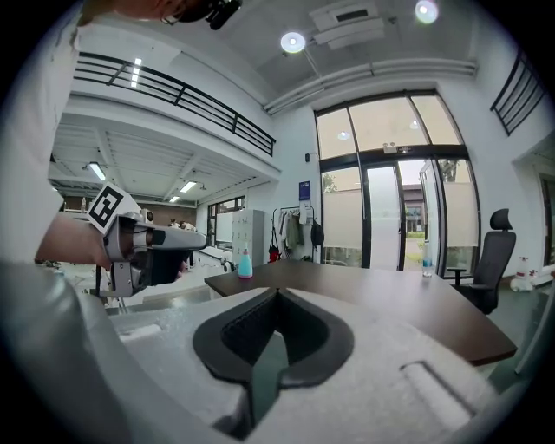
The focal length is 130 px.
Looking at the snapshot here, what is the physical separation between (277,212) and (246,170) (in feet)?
3.908

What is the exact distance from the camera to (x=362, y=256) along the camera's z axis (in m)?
2.381

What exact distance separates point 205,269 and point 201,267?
0.282 meters

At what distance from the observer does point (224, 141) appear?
202.1 cm

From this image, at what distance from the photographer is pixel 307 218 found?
2.672m

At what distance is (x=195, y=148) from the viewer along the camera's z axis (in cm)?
175.1

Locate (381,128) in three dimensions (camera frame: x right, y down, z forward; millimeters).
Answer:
(2256, -2107, 2102)

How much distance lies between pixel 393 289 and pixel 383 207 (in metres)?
2.378

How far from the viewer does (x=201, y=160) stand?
2567 mm

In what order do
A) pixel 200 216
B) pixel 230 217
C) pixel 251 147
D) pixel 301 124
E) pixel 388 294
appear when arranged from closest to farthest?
pixel 388 294
pixel 251 147
pixel 301 124
pixel 230 217
pixel 200 216

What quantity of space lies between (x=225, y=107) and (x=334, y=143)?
8.547 ft

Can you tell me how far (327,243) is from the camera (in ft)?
9.362

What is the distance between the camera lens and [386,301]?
0.377 m

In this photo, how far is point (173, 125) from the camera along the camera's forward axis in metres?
1.305

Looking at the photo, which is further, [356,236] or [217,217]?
[217,217]

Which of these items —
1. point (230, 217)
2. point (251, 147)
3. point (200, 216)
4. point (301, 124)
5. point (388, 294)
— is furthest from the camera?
point (200, 216)

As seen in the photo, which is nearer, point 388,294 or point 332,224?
point 388,294

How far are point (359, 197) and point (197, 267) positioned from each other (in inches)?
194.61

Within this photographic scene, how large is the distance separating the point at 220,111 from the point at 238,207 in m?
3.115

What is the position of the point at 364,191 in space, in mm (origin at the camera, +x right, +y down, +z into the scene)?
(1739, -661, 2377)

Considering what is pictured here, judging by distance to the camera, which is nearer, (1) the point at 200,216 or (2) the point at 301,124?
(2) the point at 301,124

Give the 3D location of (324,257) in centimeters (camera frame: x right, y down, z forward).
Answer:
(103.6, 77.1, 287.5)

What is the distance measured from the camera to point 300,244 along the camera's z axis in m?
2.840
